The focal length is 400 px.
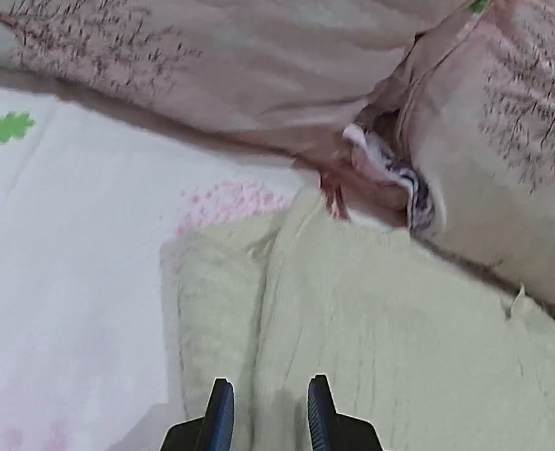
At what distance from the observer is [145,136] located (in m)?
0.222

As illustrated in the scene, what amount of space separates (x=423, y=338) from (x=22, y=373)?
7.87 inches

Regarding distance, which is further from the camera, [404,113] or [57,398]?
[404,113]

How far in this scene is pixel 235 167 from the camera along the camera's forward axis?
0.245 m

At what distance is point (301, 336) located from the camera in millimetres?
164

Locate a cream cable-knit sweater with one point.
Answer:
[430,360]

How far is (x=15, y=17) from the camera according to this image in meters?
0.168

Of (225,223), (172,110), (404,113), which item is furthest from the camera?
(404,113)

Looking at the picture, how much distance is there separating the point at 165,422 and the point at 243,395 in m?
0.031

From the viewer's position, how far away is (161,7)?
0.573 feet

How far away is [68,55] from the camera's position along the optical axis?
0.189 metres

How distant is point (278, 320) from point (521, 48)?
23.9cm

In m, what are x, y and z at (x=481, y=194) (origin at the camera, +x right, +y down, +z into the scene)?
(0.145, -0.026, 0.259)

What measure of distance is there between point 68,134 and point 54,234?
6.8 cm

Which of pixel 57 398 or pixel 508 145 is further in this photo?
pixel 508 145

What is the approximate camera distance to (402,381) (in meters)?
0.178

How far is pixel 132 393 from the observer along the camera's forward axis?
5.05 inches

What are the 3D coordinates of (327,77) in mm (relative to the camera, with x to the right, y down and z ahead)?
(30, -90, 229)
